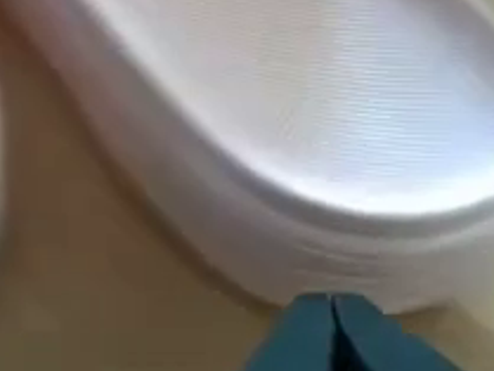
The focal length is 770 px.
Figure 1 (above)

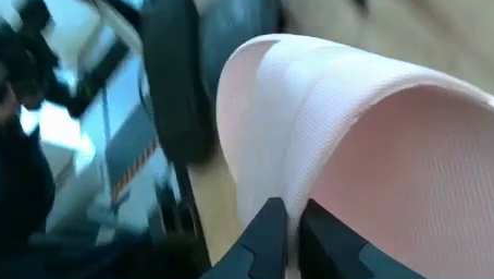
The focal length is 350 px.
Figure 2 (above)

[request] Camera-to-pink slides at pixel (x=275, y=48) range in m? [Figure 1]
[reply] 0.143
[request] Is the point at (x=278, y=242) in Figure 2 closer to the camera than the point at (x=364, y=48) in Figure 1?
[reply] yes
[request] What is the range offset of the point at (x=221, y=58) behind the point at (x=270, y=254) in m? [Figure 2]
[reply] 0.289
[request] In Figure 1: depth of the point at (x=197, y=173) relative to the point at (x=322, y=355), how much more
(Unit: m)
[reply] 0.043
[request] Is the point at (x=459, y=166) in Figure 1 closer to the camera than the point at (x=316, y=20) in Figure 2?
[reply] yes
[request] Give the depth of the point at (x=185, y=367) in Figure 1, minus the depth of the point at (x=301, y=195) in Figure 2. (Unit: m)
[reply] 0.036
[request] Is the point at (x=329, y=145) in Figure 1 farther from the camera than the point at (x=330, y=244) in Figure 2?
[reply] yes
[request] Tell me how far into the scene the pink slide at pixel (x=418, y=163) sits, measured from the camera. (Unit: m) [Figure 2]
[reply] 0.139
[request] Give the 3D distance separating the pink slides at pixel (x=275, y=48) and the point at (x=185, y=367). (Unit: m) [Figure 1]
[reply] 0.060
